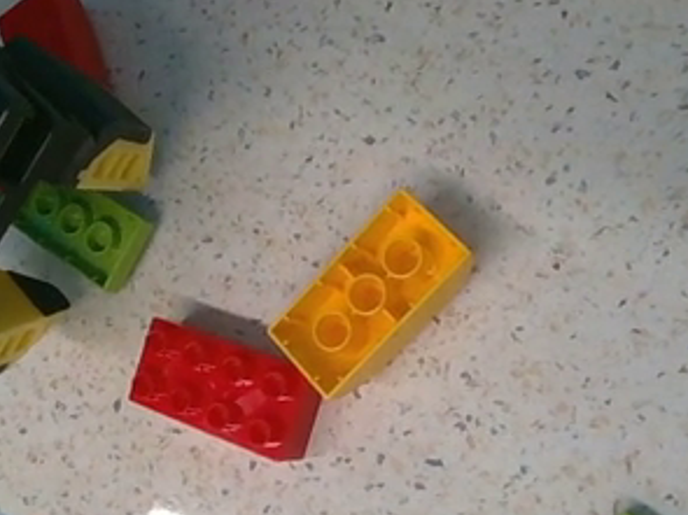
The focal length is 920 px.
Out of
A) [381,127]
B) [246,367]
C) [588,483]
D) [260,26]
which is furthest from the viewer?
[260,26]

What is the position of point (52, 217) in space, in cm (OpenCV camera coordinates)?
(-11.7, -1.6, 35.5)

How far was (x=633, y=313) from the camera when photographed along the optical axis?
281 millimetres

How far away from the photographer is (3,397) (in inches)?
14.31

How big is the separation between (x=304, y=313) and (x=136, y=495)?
0.10m

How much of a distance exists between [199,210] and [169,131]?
36 mm

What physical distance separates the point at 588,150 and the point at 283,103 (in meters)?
0.11

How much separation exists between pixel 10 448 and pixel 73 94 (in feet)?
0.52

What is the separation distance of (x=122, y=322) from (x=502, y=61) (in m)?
0.17

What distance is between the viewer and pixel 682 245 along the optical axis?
0.918ft

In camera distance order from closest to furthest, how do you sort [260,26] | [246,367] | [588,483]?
[588,483] → [246,367] → [260,26]

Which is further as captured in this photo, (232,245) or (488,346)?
(232,245)

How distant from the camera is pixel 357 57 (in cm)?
32.9

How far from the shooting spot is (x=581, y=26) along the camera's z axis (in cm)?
30.1

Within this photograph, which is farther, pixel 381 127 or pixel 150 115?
pixel 150 115

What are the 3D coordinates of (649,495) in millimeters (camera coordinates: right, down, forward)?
(86, 68, 272)

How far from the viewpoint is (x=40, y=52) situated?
11.52 inches

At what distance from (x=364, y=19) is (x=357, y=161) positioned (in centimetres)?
5.2

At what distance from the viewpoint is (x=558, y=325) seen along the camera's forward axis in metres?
0.29

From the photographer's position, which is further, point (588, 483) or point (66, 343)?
point (66, 343)

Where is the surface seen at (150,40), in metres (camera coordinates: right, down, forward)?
(-0.078, -0.088, 0.364)

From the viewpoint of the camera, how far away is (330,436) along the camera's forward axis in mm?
309

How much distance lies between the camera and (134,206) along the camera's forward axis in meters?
0.35
